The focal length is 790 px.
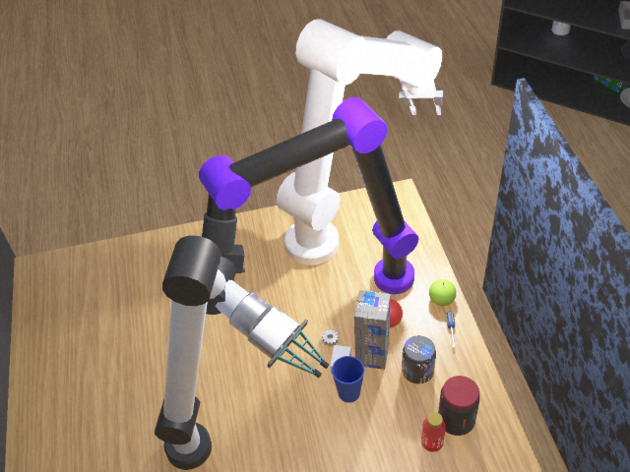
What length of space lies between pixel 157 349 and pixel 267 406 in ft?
1.04

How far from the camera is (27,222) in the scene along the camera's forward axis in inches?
120.85

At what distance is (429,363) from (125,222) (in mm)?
1663

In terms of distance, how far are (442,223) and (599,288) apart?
1.13 m

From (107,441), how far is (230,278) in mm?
564

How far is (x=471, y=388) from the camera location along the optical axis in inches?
64.57

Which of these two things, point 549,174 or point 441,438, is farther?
point 549,174

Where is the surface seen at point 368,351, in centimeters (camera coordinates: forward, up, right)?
(178.1, -26.1, 12.1)

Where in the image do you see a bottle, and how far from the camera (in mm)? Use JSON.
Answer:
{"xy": [433, 433], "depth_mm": 1628}

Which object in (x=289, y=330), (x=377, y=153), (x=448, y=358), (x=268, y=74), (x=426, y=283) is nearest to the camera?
(x=289, y=330)

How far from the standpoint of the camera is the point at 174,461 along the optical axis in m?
1.67

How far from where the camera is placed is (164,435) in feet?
5.22

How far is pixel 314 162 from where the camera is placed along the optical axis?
185.4cm

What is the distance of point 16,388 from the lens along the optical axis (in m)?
1.85

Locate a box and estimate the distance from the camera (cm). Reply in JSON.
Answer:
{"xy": [372, 328], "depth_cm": 171.2}

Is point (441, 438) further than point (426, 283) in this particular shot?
No

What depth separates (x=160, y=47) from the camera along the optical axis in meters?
3.81

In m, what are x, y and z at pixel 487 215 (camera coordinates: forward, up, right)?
(2.958, 0.076, 0.648)

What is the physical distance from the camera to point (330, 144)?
154.3cm
